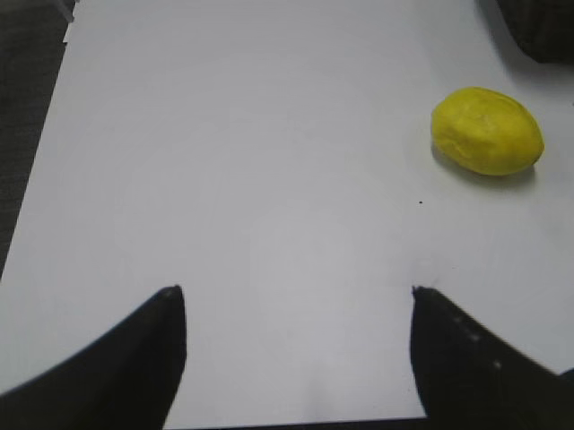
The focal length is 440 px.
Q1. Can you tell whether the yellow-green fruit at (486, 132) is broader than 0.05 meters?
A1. yep

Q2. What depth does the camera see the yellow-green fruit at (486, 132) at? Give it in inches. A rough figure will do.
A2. about 13 inches

